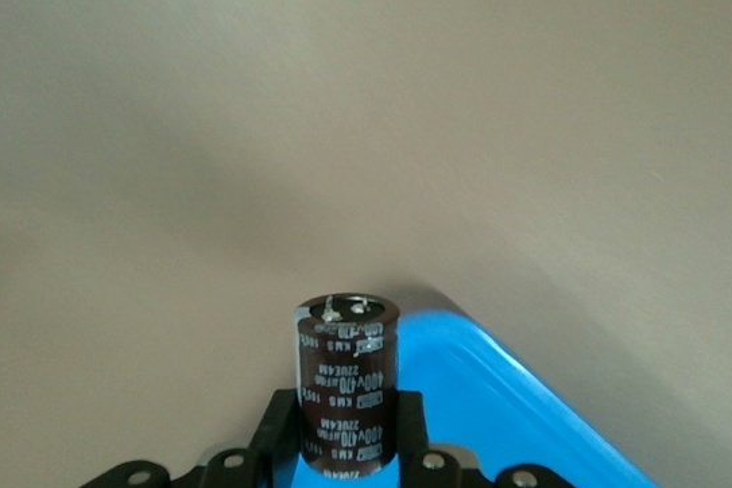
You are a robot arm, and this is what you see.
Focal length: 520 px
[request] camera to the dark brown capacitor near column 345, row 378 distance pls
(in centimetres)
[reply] 14.3 cm
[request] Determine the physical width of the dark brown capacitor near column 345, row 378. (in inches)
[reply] 1.1 in
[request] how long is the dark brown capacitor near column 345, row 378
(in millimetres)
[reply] 54 mm
